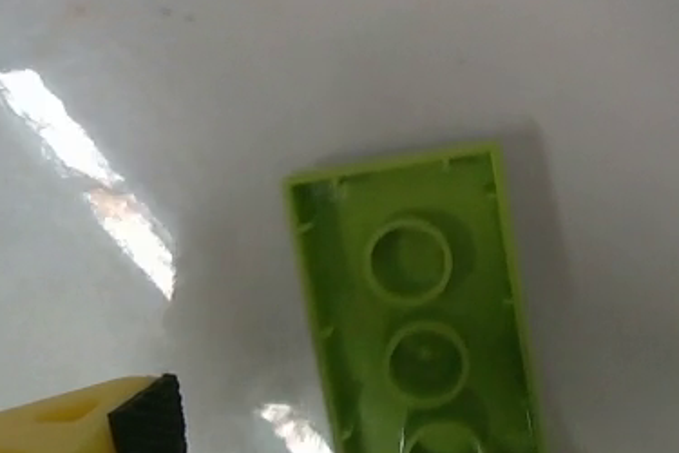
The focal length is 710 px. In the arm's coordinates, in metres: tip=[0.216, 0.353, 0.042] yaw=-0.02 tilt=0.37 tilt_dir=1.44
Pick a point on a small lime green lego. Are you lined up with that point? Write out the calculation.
Small lime green lego: pixel (404, 240)
Spot straight below the gripper: (439, 365)
Gap right in the image ≈ -0.005 m
Gap up in the image ≈ 0.020 m
Image right, in the arm's axes = (cos(yaw), sin(yaw)) = (cos(-0.02), sin(-0.02)) = (1.000, -0.020)
Image up, in the arm's axes = (-sin(yaw), cos(yaw)) = (0.020, 1.000)
Move = gap right × image right + gap up × image up = -0.005 × (1.000, -0.020) + 0.020 × (0.020, 1.000) = (-0.005, 0.020) m
Target = tip + move = (0.216, 0.353) + (-0.005, 0.020) = (0.211, 0.373) m
Distance to move = √((-0.005)² + 0.020²) = 0.021 m
Lined up (within 0.02 m)? 0.021 ≥ 0.02, so no
